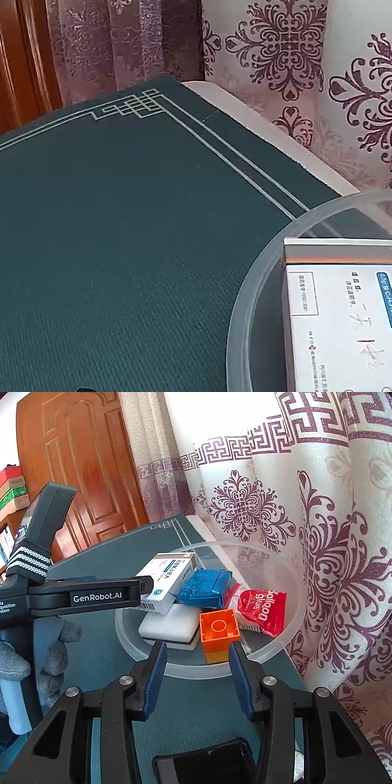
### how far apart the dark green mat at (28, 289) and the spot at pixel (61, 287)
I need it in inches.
~1.0 inches

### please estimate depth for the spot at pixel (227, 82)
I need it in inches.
~17.4 inches

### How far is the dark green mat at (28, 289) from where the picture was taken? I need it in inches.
~8.8 inches

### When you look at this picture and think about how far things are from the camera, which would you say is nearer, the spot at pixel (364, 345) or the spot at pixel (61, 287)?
the spot at pixel (364, 345)

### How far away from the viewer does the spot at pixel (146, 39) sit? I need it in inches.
~18.3 inches

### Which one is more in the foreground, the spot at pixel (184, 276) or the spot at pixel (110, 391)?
the spot at pixel (110, 391)

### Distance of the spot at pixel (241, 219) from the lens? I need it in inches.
~10.0 inches

